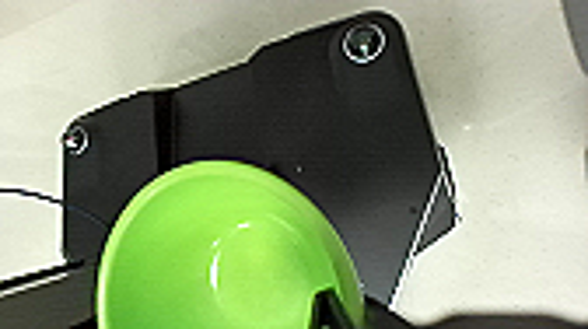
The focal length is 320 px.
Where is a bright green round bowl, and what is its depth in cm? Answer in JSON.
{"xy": [225, 253], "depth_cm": 17.3}
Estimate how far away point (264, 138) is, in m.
0.46
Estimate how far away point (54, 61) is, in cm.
102.2
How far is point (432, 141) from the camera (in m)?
0.39
